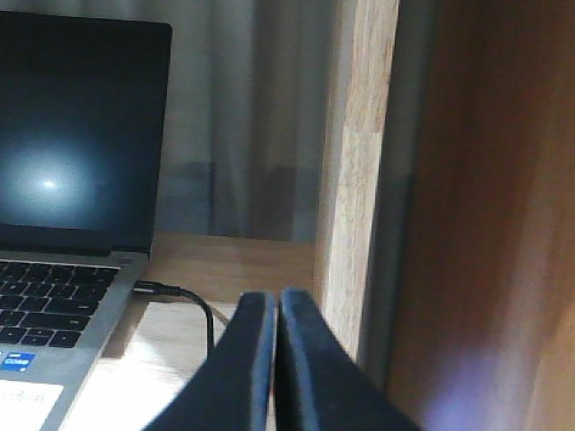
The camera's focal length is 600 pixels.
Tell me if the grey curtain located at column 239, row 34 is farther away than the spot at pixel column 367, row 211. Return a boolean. true
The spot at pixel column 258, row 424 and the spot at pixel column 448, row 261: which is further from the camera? The spot at pixel column 448, row 261 sits farther back.
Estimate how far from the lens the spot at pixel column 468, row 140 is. Looks like 52.7 cm.
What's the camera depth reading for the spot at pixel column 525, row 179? Looks like 39.8 cm.
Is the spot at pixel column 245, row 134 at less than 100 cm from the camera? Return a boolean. true
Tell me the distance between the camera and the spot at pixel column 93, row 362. I'd estimate 40.7 cm.
